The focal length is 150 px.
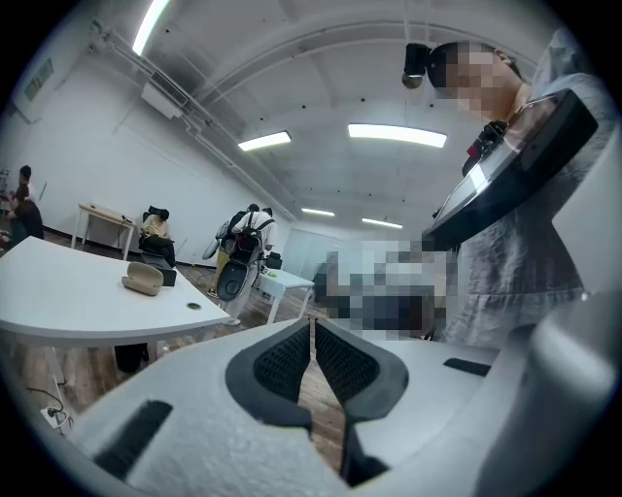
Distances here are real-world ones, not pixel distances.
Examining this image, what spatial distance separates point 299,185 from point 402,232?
4056 millimetres

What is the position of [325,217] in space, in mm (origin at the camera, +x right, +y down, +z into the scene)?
(520, -1217, 5841)

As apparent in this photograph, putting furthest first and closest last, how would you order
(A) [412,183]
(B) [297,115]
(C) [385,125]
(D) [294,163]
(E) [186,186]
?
(D) [294,163], (A) [412,183], (E) [186,186], (B) [297,115], (C) [385,125]

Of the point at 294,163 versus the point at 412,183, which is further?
the point at 294,163

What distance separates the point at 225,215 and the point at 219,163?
57.03 inches

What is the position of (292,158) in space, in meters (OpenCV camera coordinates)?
(-0.544, -2.429, 3.623)

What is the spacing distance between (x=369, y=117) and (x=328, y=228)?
13.338ft

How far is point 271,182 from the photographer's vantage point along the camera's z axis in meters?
4.59

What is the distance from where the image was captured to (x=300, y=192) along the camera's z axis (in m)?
5.42

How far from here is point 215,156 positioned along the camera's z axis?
3.04m

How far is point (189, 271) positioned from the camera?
279.1 cm

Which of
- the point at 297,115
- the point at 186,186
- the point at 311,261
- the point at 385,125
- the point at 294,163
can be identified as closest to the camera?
the point at 385,125

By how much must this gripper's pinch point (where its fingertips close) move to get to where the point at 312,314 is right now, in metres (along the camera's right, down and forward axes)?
(-0.001, 1.363, 2.891)

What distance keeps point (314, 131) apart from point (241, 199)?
9.316 ft

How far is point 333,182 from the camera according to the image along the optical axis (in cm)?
424.4

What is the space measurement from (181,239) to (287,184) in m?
3.78

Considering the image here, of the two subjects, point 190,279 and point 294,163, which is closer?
point 190,279

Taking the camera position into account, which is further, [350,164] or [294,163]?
[294,163]

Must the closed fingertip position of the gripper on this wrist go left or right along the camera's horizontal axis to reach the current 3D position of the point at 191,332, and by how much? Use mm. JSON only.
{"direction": "left", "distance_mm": 423}

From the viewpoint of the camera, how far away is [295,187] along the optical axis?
5138mm

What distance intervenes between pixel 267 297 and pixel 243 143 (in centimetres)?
320.7

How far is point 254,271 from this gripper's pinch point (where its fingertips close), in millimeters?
1791

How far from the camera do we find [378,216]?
5353 millimetres

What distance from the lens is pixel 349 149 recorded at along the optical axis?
2.81 meters

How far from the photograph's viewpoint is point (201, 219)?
319.6cm

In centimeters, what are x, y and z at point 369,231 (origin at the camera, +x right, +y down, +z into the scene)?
(211.8, -61.2, 520.1)

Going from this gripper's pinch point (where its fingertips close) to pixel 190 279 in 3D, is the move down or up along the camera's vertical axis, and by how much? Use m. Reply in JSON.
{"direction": "down", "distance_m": 0.582}
